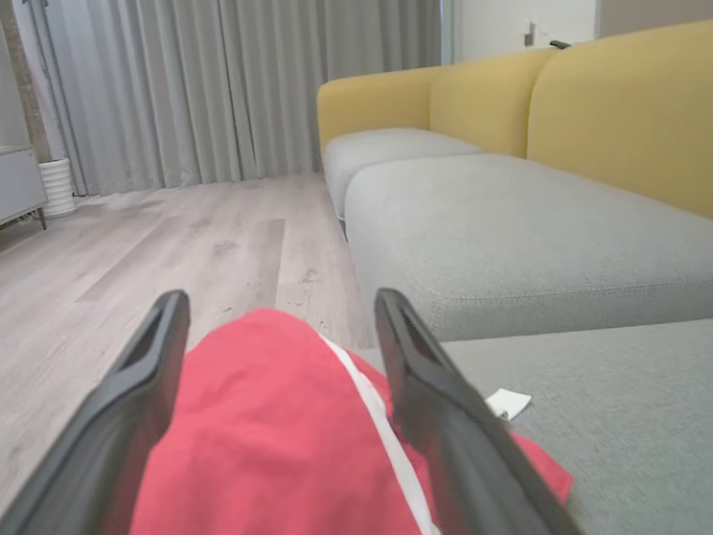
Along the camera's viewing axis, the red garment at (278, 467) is 20.9 centimetres out.
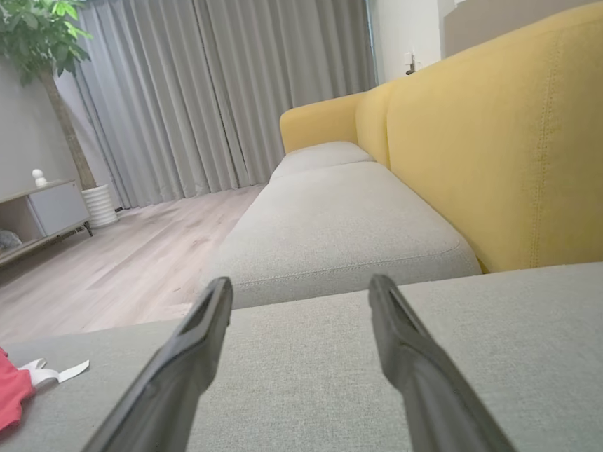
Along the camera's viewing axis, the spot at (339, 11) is 332.2 centimetres out.
